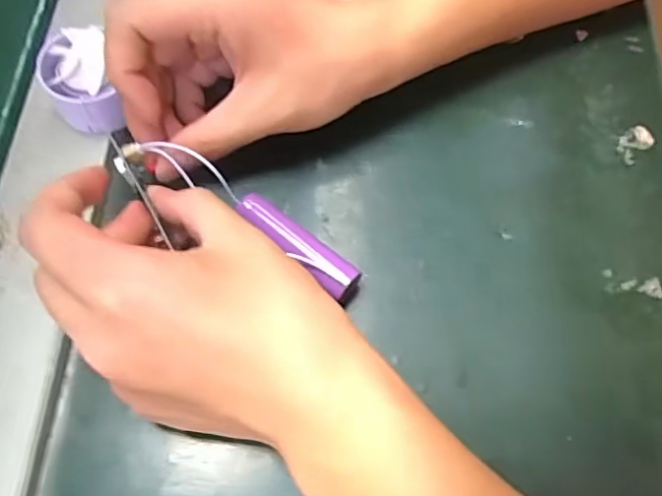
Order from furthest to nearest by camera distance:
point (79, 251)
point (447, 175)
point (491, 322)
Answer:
point (447, 175) > point (491, 322) > point (79, 251)

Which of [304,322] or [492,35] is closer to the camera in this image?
[304,322]

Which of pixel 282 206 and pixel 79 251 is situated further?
pixel 282 206

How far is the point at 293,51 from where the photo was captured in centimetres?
26.1

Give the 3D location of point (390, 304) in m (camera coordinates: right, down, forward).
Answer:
(0.028, 0.027, 0.277)

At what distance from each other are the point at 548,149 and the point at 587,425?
0.142 m

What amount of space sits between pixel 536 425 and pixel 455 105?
17.0 centimetres

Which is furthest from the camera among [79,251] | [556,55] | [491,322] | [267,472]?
[556,55]

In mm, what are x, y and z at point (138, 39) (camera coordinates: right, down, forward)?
(-80, -86, 245)

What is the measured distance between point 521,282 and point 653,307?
0.206 feet

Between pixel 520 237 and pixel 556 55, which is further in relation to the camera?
pixel 556 55

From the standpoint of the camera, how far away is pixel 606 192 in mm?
306

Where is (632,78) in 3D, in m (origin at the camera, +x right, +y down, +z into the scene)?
(0.171, -0.096, 0.335)

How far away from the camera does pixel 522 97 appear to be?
12.77 inches

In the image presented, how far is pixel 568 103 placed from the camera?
32.3cm

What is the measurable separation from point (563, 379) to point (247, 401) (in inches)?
5.75

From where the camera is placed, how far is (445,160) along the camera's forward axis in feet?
1.013

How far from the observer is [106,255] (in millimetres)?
196

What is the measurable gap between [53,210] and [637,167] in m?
0.281

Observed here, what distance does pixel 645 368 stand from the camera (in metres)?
0.268

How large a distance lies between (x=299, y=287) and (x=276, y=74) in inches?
4.11

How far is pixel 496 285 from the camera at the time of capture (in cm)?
28.1

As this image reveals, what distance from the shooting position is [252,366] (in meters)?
0.201
